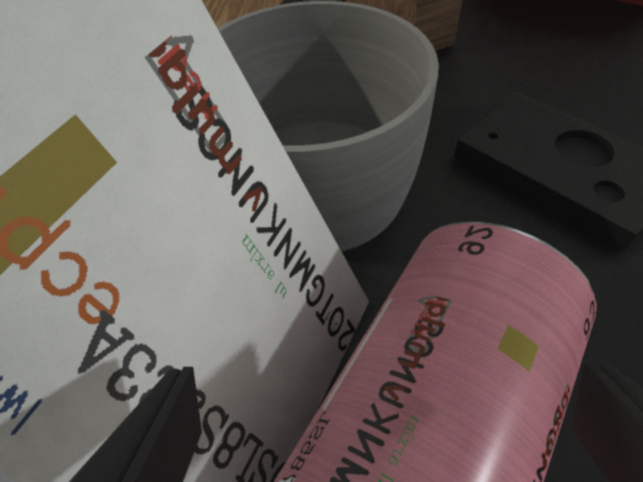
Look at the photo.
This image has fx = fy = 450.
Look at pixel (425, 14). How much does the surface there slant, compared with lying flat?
90°

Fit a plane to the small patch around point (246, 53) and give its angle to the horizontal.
89°

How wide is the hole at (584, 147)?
0.030 metres

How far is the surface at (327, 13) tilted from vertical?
0°

